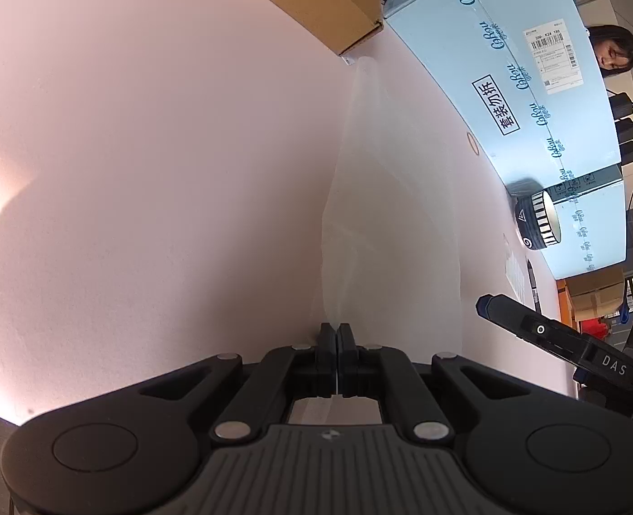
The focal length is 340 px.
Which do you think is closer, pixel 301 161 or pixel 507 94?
pixel 301 161

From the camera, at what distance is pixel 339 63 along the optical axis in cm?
26.2

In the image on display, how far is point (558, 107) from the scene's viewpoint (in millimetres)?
435

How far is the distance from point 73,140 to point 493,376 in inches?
6.49

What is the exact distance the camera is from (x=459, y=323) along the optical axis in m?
0.28

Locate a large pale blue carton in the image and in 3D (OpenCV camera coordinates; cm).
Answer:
[534, 106], at (37.6, -26.2, 45.5)

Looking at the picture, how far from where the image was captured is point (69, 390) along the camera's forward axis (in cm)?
8.4

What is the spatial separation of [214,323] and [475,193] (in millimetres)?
428

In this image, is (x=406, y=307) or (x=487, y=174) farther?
(x=487, y=174)

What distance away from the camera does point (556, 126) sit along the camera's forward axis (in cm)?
46.8

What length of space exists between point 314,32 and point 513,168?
0.53m

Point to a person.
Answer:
(613, 54)

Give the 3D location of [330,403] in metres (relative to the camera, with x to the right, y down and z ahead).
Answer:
(0.007, 0.073, 0.158)

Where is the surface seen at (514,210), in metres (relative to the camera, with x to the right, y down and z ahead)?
(0.424, -0.100, 0.633)

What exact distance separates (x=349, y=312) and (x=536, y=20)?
50.5cm

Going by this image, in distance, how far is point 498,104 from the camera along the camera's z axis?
47.9 cm

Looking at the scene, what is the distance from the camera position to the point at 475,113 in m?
0.51

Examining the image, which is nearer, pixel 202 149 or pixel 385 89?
pixel 202 149

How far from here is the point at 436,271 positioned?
270 millimetres
